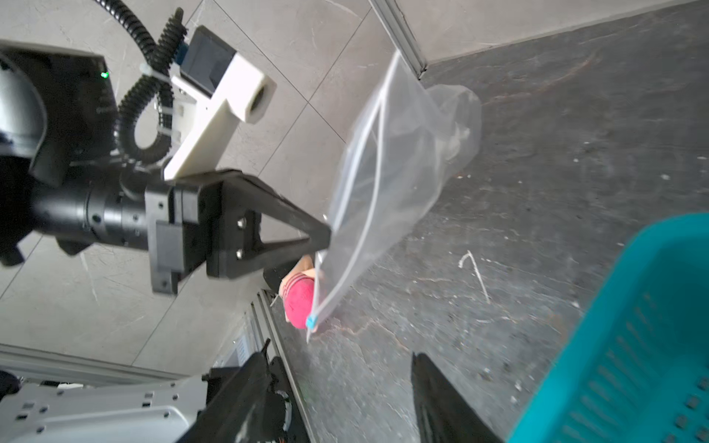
> What's the depth of the teal basket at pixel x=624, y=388 in this frame?
0.172 metres
> which direction should the robot hand go, and how much, to face the teal basket straight on
0.195 metres right; 0.085 metres down
